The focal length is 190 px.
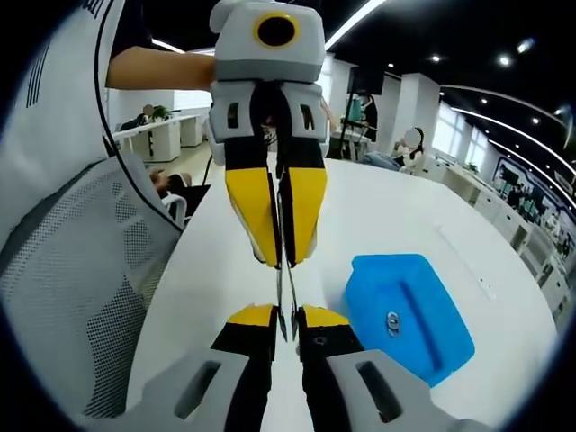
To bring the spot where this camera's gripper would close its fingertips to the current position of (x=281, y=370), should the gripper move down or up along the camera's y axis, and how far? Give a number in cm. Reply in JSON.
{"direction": "down", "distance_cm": 7.8}

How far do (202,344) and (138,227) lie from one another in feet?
0.607

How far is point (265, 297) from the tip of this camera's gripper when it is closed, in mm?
93

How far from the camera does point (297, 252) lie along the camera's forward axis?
89mm

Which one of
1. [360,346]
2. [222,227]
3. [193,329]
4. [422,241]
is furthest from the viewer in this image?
[422,241]

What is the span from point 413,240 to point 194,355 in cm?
41.9

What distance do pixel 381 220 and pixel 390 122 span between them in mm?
4684

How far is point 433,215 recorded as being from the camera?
46.8 centimetres

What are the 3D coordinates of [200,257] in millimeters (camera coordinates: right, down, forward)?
(-125, 52, 243)

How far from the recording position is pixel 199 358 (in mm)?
47

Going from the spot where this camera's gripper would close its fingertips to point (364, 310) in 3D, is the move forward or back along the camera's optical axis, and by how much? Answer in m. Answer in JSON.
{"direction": "forward", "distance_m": 0.045}

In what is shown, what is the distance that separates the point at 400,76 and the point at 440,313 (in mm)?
5253

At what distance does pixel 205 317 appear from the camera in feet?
0.563

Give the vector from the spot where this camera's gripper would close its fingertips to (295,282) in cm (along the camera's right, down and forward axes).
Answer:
(0.4, 1.7, 10.7)

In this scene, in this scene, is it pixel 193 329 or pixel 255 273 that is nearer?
pixel 193 329

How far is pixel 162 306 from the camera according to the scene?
0.167 metres

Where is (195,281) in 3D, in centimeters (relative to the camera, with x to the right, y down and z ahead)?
(-11.7, 7.6, 20.8)

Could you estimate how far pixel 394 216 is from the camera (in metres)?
0.421

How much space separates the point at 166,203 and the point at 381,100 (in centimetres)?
481.6

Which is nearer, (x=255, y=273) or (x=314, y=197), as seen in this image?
(x=314, y=197)

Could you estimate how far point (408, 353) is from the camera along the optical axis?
0.146 meters

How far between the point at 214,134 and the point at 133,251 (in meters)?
0.223

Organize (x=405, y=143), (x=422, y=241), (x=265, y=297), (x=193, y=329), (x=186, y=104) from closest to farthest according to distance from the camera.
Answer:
1. (x=193, y=329)
2. (x=265, y=297)
3. (x=422, y=241)
4. (x=405, y=143)
5. (x=186, y=104)

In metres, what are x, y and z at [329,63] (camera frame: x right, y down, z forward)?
(0.923, -3.582, 3.176)

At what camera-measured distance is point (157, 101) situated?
3052mm

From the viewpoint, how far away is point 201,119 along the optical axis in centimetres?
350.0
